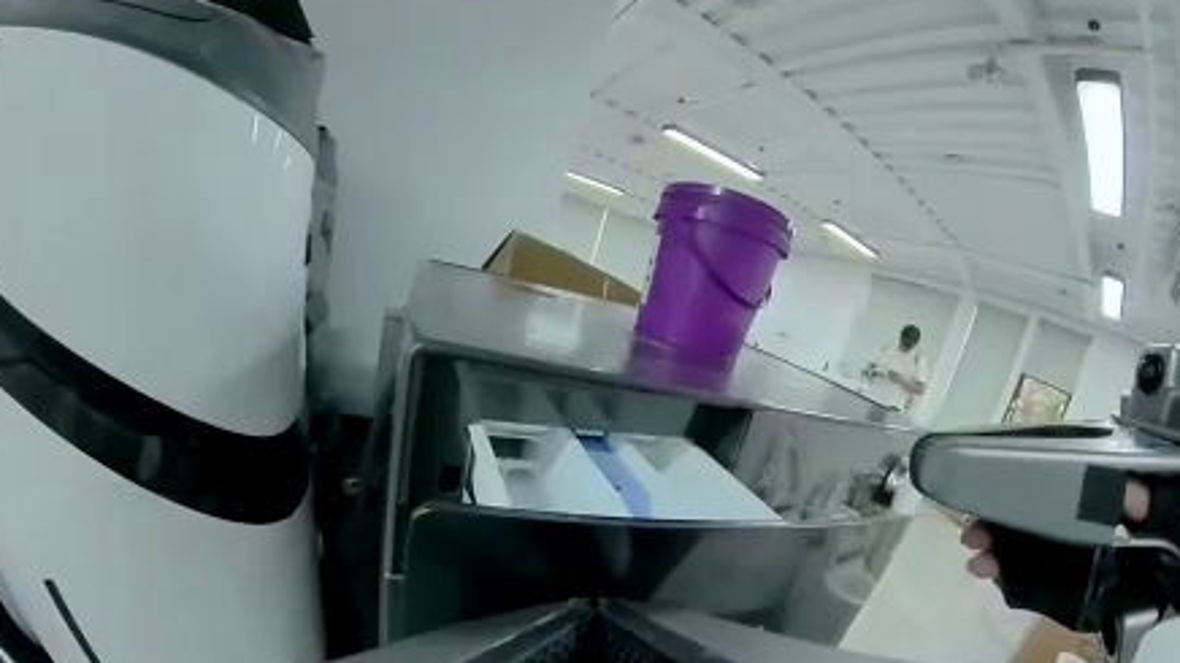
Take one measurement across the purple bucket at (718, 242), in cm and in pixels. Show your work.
True size ≈ 13.6 cm
Edge pixels: (655, 257), (768, 295)
Apparent size = √((768 - 655)² + (295 - 257)²) = 119 px
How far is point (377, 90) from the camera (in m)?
1.108
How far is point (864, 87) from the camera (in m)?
1.953
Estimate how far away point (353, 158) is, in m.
1.181
